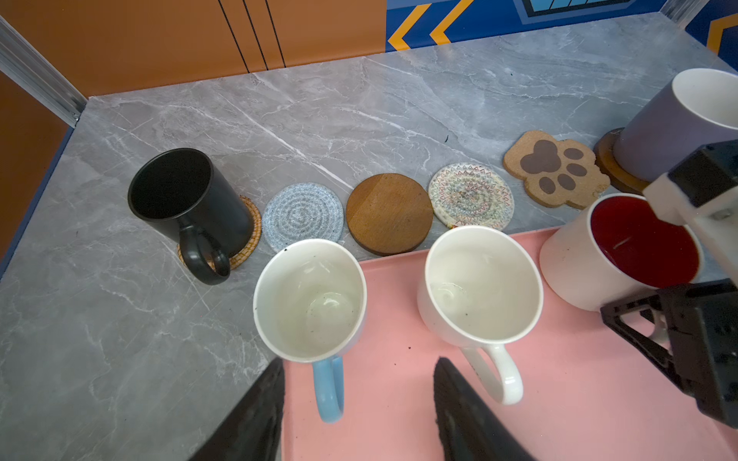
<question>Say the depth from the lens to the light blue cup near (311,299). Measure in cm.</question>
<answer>28.2 cm</answer>
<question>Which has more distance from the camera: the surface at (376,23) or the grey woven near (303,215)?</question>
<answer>The surface at (376,23)</answer>
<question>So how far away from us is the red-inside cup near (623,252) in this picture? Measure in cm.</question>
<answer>25.3 cm</answer>
